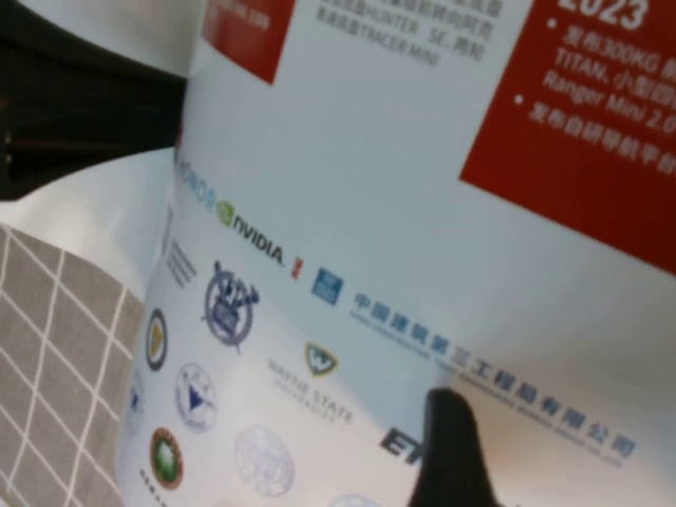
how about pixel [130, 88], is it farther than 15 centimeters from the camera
Yes.
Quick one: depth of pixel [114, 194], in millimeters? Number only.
281
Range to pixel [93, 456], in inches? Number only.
13.8
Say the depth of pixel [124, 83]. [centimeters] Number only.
21.0
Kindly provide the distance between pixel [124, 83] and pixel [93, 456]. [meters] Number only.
0.223
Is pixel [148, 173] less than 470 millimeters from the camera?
Yes.
